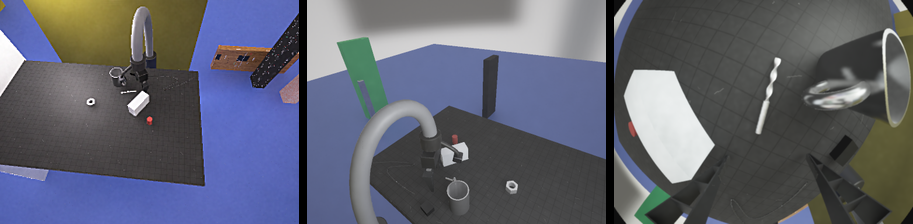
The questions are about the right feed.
What's the distance to the mug at x=867, y=71 from the camera position? Use cm. Roughly is fine. 4 centimetres
Okay, the block at x=843, y=150 versus the point at x=760, y=190: which one's closer to the camera? the block at x=843, y=150
What's the distance from my viewpoint to the point at x=835, y=142? Use cm. Roughly is fine. 13 centimetres
which is nearer, the point at x=776, y=185 or the point at x=832, y=88 the point at x=832, y=88
how far away is the block at x=843, y=150 from the mug at x=867, y=71
Use cm. Roughly is fine. 12 centimetres
I'd like the distance from the camera to the point at x=778, y=99. Use cm. Roughly is fine. 12 centimetres
What's the z-distance of the point at x=765, y=195 from the camera? Use cm. Roughly is fine. 16 centimetres
